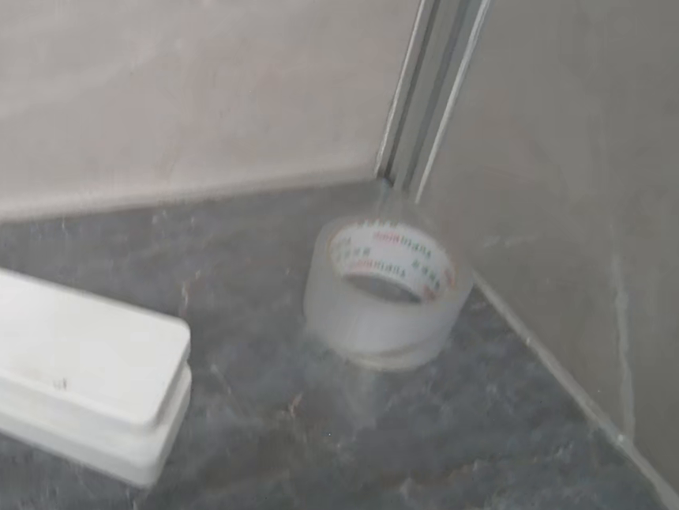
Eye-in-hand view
### What's the distance to the surface at column 572, row 54 from the camera position? (in centimeters) Say it as you would aloud.
forty-three centimetres

### Report the depth value at the surface at column 315, row 318. (in centimeters) Say it as you would aloud.
thirty-seven centimetres

### how far is it the surface at column 572, row 54 to the surface at column 598, row 311
(in centimeters) Say it as you would aloud.
sixteen centimetres

